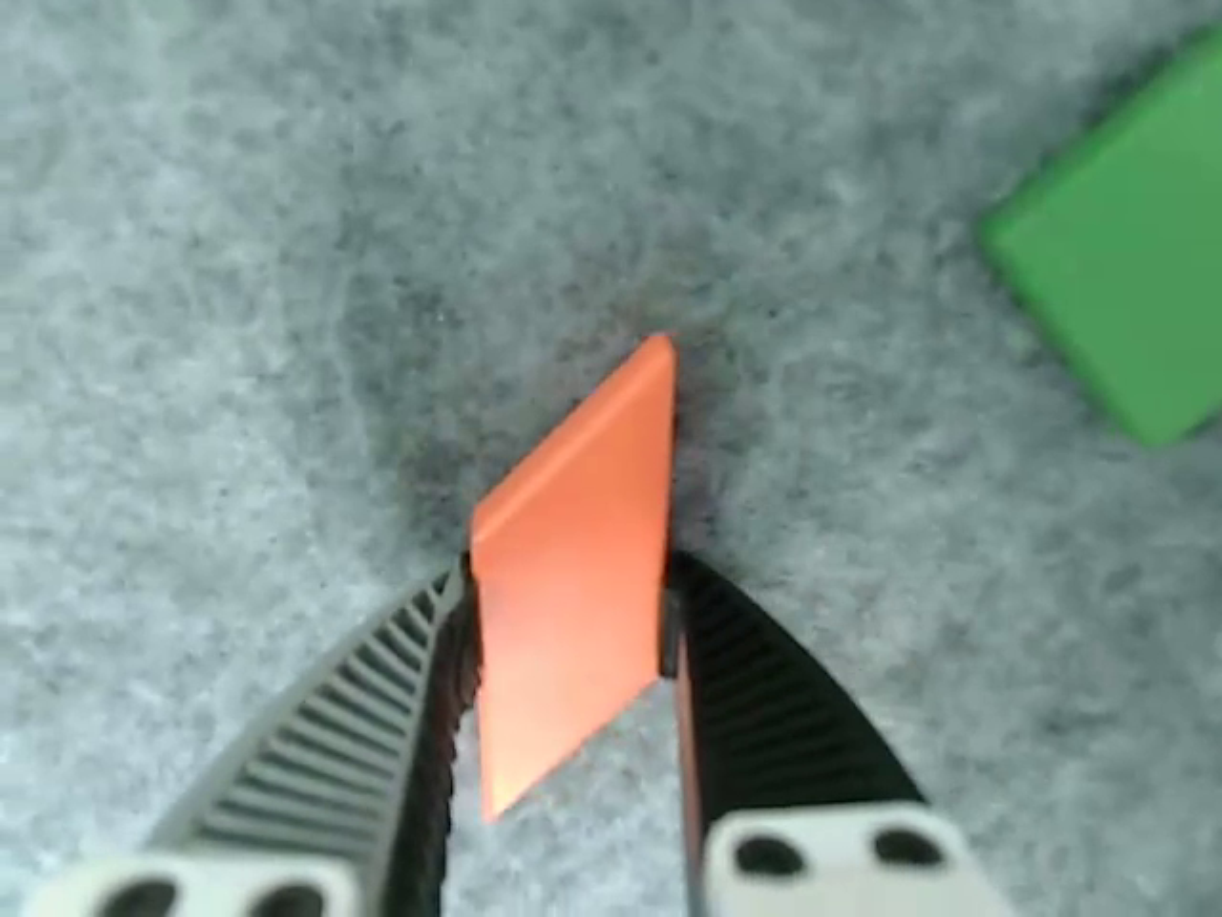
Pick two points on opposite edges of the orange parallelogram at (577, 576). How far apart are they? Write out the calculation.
Real size ~ 2.5 cm
Edge pixels: (473, 569), (664, 583)
Apparent size = sqrt((664 - 473)**2 + (583 - 569)**2) = 192 px
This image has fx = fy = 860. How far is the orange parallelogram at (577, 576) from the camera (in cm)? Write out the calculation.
Distance from the camera = focal length * real size / apparent size = 860 * 2.5 / 192 = 11.2 cm
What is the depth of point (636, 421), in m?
0.101
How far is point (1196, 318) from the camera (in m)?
0.104
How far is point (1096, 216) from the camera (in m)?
0.098
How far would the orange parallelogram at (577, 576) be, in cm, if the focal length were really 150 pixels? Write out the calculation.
Distance from the camera = focal length * real size / apparent size = 150 * 2.5 / 192 = 2.0 cm
